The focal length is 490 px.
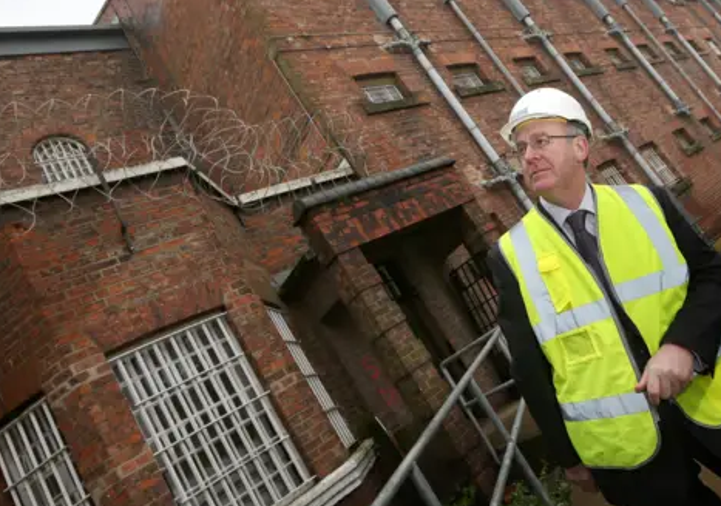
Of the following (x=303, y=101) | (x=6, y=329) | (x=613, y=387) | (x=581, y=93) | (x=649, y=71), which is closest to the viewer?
(x=613, y=387)

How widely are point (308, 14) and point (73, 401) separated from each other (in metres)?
7.53

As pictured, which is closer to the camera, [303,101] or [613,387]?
[613,387]

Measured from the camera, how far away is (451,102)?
936cm

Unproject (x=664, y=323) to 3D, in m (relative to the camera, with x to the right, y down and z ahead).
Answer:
(1.13, 0.26, 1.73)

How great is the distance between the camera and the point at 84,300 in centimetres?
485

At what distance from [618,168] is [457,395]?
10571mm

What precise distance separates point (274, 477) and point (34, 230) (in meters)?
3.27

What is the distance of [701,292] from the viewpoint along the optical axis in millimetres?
1719

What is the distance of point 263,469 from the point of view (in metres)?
4.90

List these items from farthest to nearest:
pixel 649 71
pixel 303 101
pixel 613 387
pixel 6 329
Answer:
1. pixel 649 71
2. pixel 303 101
3. pixel 6 329
4. pixel 613 387

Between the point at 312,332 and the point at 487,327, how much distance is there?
3.33 m

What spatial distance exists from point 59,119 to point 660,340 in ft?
36.0

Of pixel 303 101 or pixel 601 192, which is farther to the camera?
pixel 303 101

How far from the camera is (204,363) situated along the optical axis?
5099 millimetres

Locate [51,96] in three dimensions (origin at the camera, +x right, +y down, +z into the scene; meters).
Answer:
(-5.99, -3.09, 9.96)

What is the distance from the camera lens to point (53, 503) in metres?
4.70

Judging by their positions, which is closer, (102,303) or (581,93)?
(102,303)

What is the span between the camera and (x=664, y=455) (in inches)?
68.5

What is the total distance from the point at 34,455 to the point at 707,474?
5669mm

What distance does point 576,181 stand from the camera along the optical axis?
201 cm

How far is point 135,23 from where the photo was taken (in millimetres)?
11652

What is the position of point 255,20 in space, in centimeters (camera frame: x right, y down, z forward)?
(-184, -412, 859)
